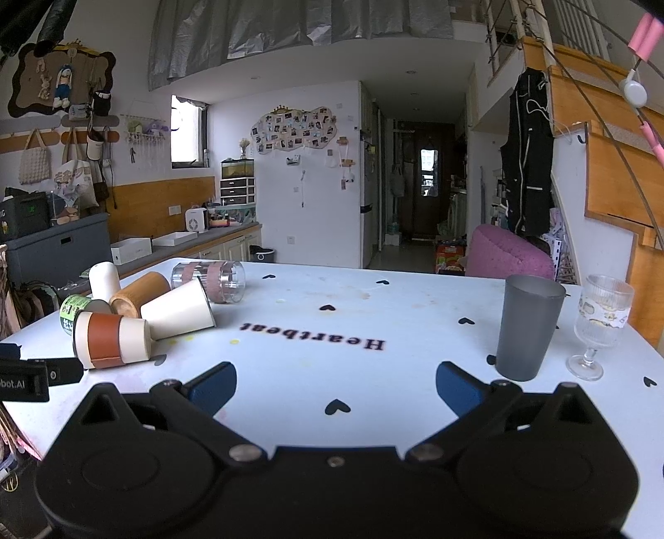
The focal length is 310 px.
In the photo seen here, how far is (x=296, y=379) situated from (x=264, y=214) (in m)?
3.081

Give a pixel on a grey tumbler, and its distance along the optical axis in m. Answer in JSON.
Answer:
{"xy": [529, 328], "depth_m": 0.288}

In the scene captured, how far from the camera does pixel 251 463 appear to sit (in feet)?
0.169

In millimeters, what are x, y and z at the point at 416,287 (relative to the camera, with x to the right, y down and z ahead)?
(161, -1, 628)

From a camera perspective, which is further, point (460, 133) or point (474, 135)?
point (460, 133)

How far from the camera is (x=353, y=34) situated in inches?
60.15

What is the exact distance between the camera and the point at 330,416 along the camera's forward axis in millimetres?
282

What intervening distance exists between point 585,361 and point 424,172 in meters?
4.645

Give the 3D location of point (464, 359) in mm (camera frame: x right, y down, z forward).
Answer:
(161, 92, 367)

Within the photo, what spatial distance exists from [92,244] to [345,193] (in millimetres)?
2265

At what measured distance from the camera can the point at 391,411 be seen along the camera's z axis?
28.7 centimetres

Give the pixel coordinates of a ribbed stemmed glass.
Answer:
(600, 324)

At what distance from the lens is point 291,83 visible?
2.545 m

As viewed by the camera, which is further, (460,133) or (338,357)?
(460,133)

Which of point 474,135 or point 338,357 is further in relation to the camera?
point 474,135

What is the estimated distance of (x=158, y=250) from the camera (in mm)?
2015

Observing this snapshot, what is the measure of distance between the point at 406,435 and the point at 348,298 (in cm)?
34.0

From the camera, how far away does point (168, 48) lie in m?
1.780

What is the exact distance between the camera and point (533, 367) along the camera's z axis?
30.2 cm
